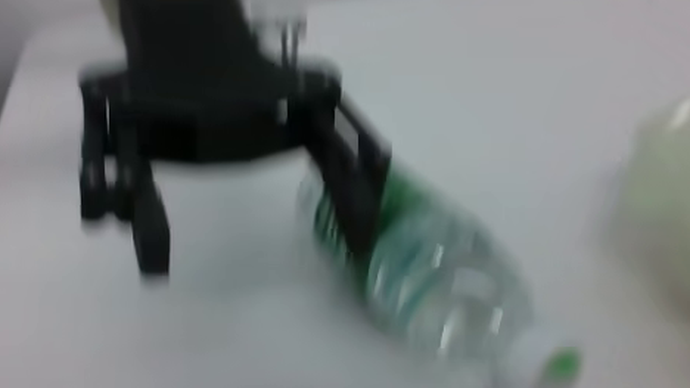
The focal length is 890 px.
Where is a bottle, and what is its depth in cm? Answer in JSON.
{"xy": [441, 286], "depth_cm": 38.8}
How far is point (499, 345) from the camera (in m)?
0.365
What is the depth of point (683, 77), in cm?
66.1
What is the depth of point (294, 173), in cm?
57.4
